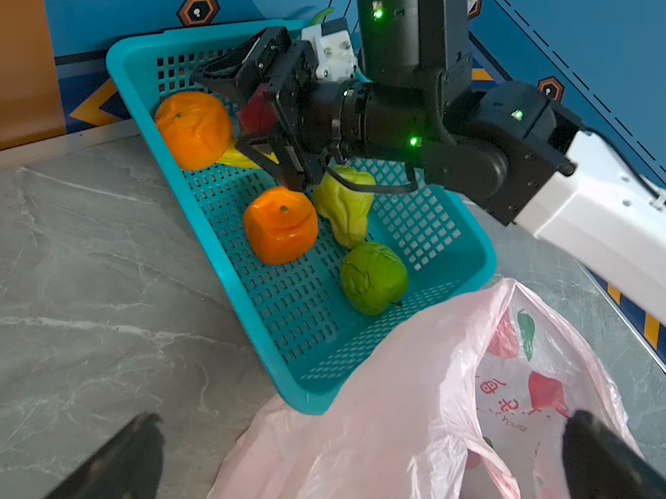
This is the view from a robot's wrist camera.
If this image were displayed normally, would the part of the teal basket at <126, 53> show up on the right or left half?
Left.

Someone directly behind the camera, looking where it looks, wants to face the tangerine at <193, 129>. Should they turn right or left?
Left.

